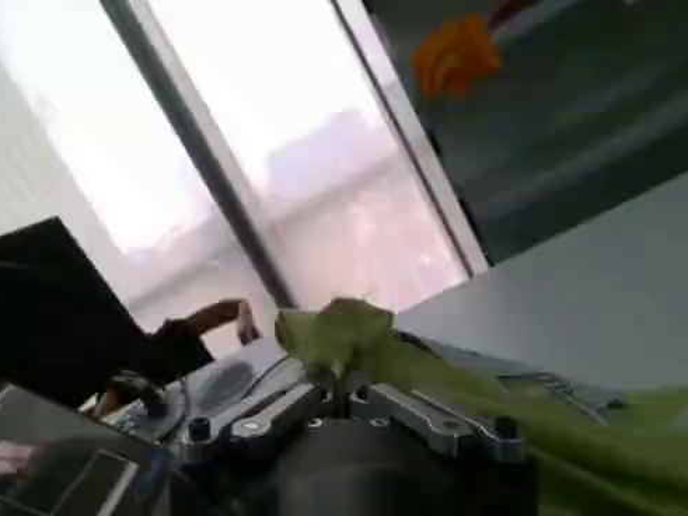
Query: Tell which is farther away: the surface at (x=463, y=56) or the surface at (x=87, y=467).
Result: the surface at (x=463, y=56)
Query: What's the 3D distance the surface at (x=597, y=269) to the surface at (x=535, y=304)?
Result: 7.6 centimetres
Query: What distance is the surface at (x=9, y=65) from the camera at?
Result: 170.1 centimetres
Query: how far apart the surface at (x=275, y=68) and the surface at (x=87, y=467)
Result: 148.6 centimetres
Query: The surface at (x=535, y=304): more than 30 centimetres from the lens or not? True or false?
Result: true
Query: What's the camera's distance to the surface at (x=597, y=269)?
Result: 51.3 centimetres
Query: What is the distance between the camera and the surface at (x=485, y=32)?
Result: 108.1 centimetres
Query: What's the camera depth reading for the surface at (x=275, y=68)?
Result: 165.5 centimetres
